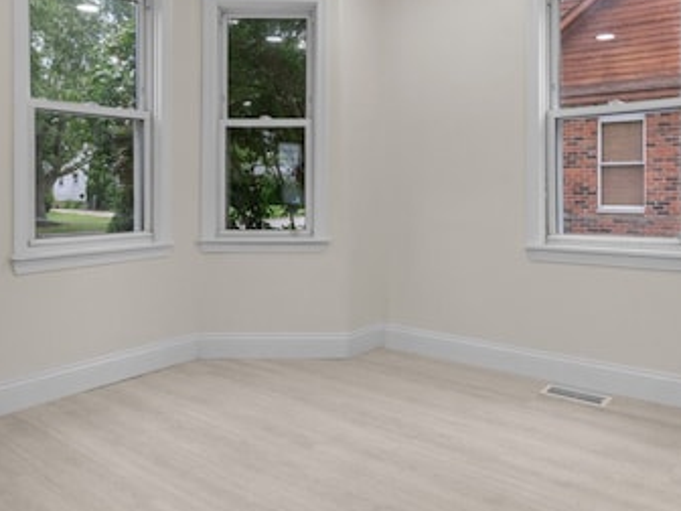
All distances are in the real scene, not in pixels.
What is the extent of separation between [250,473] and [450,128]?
247 centimetres

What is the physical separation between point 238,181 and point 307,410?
1614 mm

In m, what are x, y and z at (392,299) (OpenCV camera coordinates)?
(0.34, 0.28, 4.57)

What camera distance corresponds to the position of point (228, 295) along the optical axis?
4.23m

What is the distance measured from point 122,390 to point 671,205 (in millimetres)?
3009

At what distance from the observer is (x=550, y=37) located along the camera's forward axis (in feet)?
12.5

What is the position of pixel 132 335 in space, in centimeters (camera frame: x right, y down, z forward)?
(-119, 45, 385)

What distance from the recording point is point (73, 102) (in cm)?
351

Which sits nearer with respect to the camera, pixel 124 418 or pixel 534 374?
pixel 124 418

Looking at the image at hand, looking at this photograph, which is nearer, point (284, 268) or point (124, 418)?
point (124, 418)

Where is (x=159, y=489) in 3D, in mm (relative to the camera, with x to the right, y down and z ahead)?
(-655, 836, 2459)

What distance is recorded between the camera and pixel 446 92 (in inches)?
164

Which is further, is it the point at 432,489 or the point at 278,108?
the point at 278,108

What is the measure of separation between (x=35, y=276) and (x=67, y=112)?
34.5 inches

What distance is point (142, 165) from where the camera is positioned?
154 inches

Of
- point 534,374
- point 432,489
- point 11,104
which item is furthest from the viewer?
point 534,374

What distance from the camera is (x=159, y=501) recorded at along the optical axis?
7.77 feet

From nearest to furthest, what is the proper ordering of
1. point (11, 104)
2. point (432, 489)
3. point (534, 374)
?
point (432, 489) < point (11, 104) < point (534, 374)

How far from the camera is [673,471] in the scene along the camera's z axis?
2679mm

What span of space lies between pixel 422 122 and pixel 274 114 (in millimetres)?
950

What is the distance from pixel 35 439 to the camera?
2.92 m

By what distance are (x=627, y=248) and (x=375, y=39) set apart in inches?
81.4

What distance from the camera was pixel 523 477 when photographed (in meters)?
2.61
